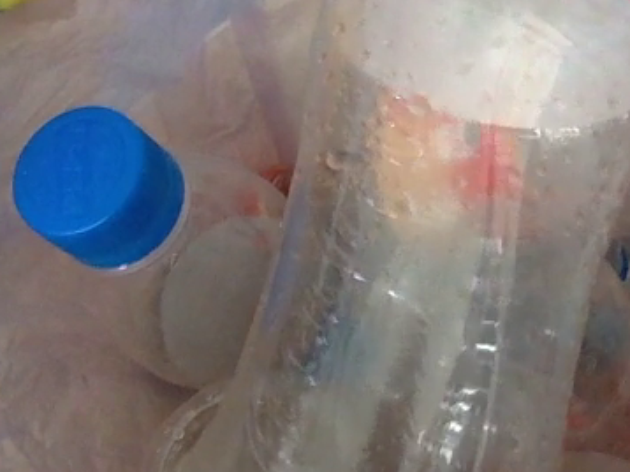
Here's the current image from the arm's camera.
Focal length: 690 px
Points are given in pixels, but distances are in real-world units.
Straight-line distance, the point at column 555, row 192 to the point at column 294, row 23: 15 centimeters.
The distance between the lens and the point at column 472, row 442 is 9 centimeters.
The z-distance from the camera to the point at column 451, row 330 is 9 centimeters.
